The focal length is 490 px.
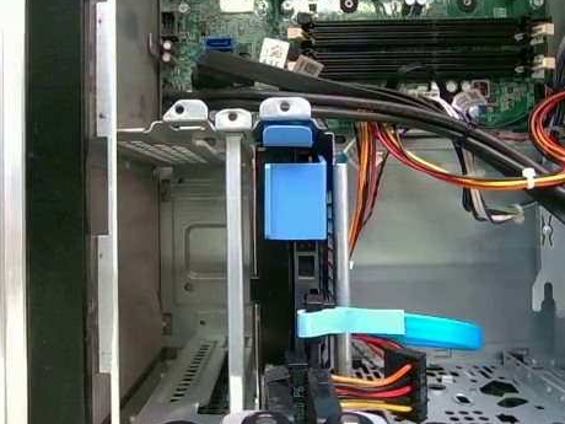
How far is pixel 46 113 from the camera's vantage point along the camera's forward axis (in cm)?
14.8

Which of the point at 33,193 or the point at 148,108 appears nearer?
the point at 33,193

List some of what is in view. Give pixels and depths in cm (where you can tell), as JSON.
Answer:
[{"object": "drive cage", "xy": [197, 252], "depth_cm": 31.9}, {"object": "blue flat cable", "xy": [392, 329]}, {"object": "disk", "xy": [295, 203], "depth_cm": 16.5}]

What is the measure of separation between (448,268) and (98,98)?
25.0cm

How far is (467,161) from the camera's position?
0.257 meters

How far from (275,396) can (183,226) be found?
175mm

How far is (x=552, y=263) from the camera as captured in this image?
0.870 ft

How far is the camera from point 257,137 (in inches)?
6.79

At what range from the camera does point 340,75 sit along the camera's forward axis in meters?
0.300

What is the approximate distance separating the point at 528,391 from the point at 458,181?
13.0 cm

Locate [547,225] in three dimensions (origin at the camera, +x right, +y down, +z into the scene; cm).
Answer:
(14.3, 0.7, 26.5)

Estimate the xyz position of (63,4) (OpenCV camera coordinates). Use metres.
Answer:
(-0.069, -0.065, 0.147)

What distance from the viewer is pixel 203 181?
0.318 metres

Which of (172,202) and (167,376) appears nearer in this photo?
(167,376)

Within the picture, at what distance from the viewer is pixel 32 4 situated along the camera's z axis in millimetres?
147

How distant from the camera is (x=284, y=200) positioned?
16.6cm

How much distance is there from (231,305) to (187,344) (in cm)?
16.4

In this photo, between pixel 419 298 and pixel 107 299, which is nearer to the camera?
pixel 107 299
